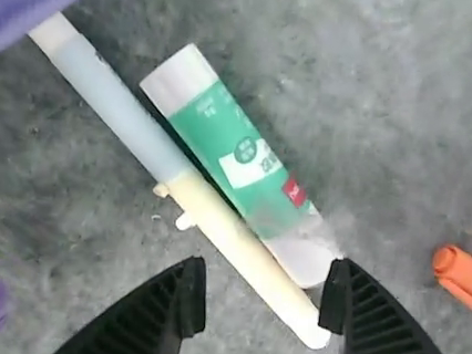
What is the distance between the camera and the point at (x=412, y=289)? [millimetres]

The point at (x=412, y=289) sits 182 mm from the camera.

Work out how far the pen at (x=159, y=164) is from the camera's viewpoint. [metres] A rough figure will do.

The camera is separated from the pen at (x=159, y=164) by 0.16 m.

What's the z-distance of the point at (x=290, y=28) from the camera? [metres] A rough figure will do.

Looking through the camera, the point at (x=290, y=28) is about 0.16 m away.

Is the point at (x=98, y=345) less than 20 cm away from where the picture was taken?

yes

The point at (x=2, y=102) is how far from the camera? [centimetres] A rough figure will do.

From the lens, the point at (x=2, y=102) is about 16 cm away.

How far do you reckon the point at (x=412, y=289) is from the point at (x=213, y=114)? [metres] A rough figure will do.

A string stretched from the point at (x=412, y=289) to the point at (x=213, y=114) would measure 0.10 m.

